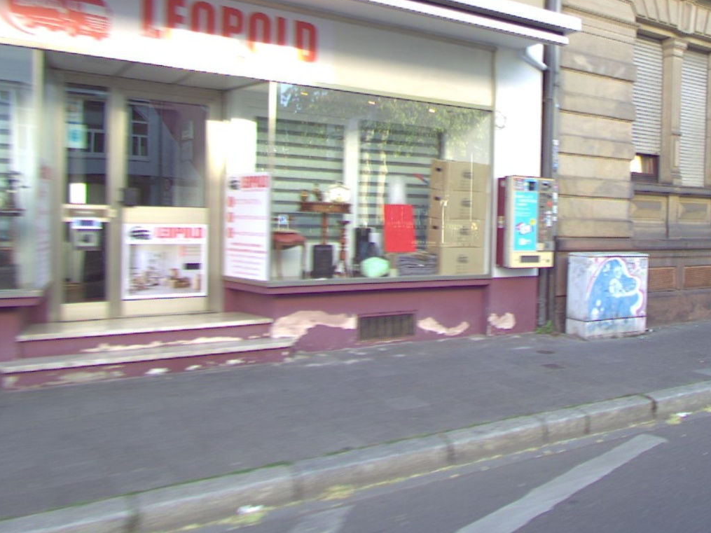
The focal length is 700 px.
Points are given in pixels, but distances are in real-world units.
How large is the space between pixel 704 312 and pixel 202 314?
7070mm

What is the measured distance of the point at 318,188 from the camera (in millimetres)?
7748

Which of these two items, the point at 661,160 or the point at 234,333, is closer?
the point at 234,333

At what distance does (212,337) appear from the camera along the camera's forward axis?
6.76 m

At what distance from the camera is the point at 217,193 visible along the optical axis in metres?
7.32

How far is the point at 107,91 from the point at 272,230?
6.42 ft

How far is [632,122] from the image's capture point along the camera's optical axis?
901 centimetres

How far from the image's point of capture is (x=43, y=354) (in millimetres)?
6069

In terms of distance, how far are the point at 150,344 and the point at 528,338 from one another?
399cm

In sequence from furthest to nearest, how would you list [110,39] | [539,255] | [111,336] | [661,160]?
[661,160]
[539,255]
[111,336]
[110,39]

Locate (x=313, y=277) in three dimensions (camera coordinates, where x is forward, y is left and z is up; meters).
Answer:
(6.90, 0.40, -0.10)

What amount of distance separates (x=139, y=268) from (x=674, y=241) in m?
7.05

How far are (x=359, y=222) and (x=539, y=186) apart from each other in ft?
7.06

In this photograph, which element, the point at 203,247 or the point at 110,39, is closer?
the point at 110,39

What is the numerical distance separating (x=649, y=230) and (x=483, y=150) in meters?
3.13

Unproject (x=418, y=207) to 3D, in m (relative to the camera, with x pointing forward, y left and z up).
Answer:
(8.72, -0.81, 0.71)

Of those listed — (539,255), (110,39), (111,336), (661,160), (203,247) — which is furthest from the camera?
(661,160)

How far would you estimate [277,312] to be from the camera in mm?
6949

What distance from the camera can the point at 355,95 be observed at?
7.44 meters

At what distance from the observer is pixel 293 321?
277 inches

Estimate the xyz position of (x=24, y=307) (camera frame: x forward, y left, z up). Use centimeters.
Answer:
(606, 267, -31)

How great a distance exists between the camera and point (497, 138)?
7.82 m
